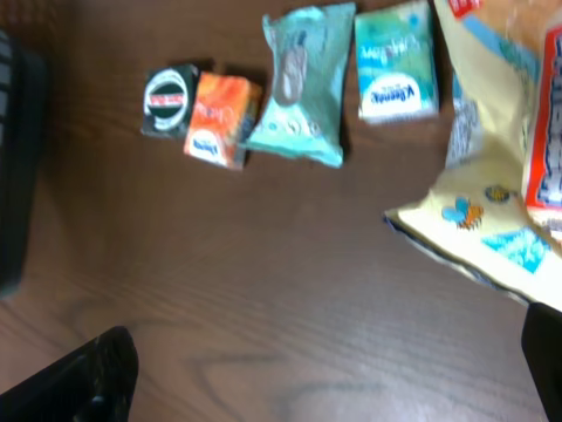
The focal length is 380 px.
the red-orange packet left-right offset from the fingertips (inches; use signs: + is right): -3
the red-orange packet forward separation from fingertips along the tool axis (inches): 10
